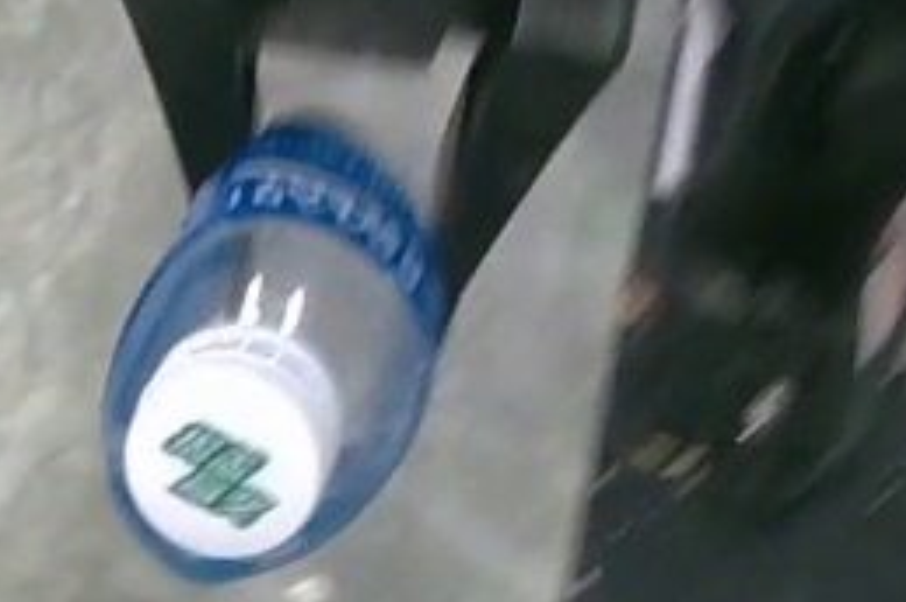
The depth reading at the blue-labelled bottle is 20.8 cm.
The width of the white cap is 2.9 cm.
